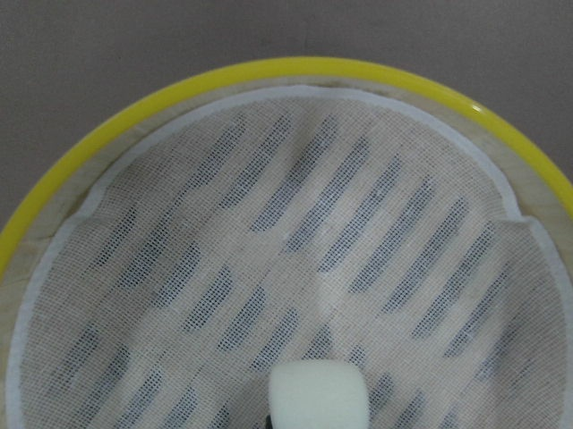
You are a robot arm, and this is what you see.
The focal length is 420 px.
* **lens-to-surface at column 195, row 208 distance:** 16.3 cm
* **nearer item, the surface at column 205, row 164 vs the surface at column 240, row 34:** the surface at column 205, row 164
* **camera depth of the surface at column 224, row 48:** 19.1 cm
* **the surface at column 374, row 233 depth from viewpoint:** 16.9 cm
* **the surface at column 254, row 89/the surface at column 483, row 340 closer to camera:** the surface at column 254, row 89
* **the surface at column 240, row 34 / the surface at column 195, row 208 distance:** 8.6 cm
